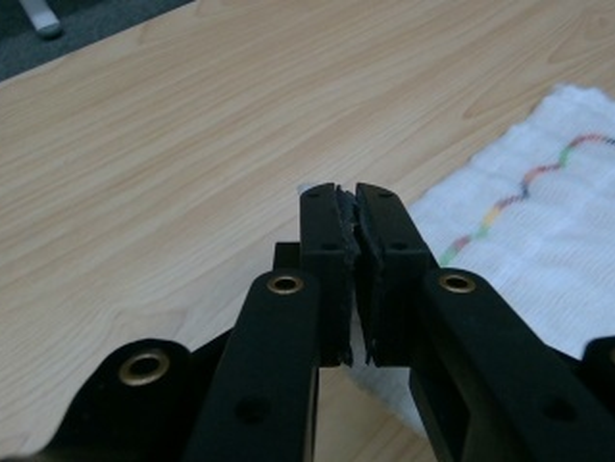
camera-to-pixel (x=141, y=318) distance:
16.8 centimeters
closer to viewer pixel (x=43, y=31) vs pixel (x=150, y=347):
Pixel (x=150, y=347)
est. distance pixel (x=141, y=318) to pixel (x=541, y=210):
18.4 centimeters
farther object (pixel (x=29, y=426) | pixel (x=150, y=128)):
Pixel (x=150, y=128)
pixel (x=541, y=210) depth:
19.3 centimeters
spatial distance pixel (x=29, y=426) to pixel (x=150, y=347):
12.1 centimeters
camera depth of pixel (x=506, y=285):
17.4 centimeters
